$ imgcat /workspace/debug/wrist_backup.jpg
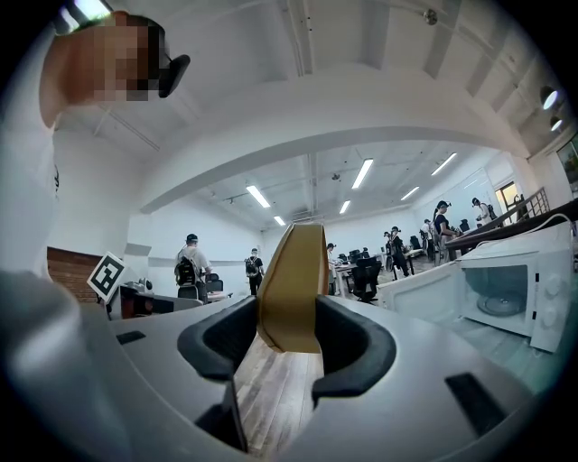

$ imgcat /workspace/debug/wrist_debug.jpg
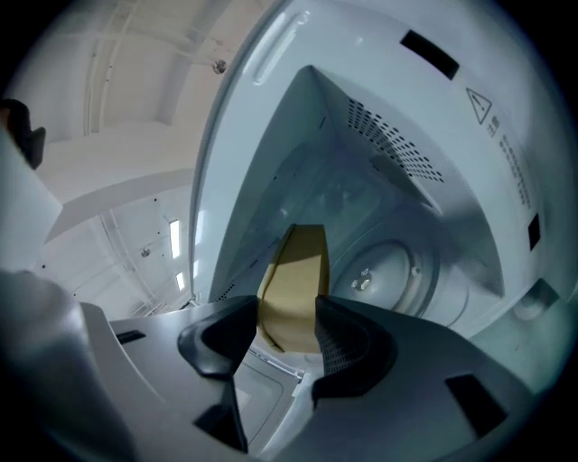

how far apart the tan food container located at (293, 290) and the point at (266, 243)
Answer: 0.27 m
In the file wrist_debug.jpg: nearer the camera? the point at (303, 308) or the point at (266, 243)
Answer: the point at (303, 308)
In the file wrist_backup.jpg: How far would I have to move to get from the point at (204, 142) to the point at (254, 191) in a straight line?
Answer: 1.71 m
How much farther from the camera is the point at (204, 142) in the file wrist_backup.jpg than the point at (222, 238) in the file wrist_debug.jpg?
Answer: 1.23 m
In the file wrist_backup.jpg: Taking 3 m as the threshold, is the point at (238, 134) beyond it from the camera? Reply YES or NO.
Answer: NO
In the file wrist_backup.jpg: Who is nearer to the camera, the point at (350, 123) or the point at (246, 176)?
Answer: the point at (350, 123)
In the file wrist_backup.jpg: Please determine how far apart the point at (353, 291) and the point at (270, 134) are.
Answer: 2.63 m
